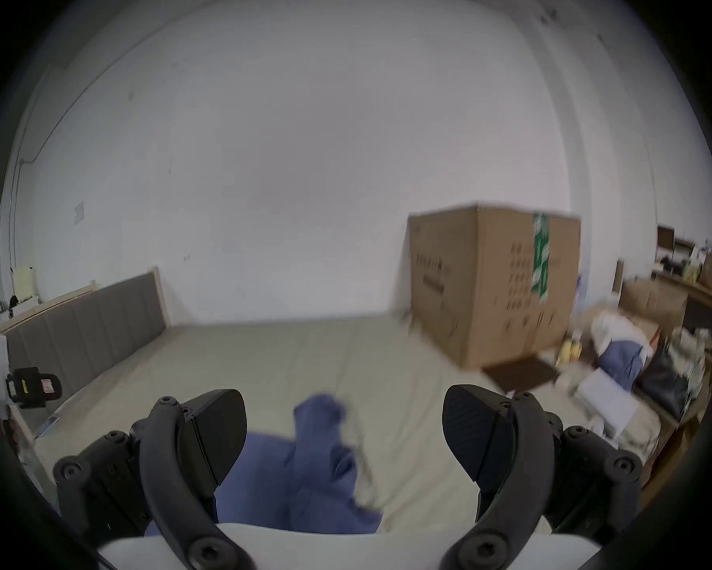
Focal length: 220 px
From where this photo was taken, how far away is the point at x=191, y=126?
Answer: 85.1 centimeters
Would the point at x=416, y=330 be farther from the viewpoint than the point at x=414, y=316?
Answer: No
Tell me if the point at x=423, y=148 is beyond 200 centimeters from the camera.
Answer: No
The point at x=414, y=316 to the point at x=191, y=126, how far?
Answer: 169.6 centimeters
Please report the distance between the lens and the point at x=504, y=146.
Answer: 104.1 centimeters
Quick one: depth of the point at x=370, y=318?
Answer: 112.9 centimeters
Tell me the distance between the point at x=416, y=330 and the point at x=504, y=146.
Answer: 128.3 centimeters
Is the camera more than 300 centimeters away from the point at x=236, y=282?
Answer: No
